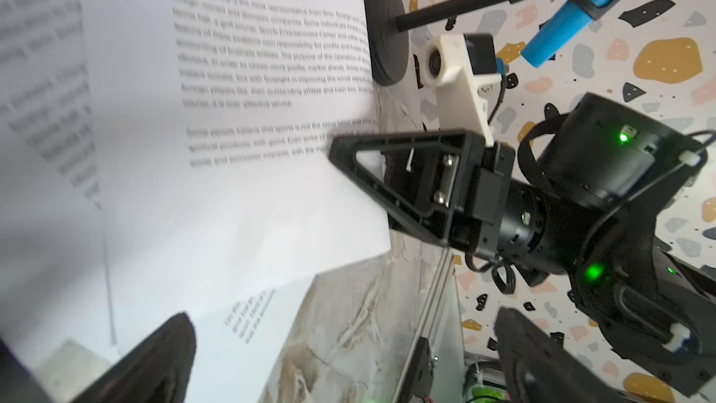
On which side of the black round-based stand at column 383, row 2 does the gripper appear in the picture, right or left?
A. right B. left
B
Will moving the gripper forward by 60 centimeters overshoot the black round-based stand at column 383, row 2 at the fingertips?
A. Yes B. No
A
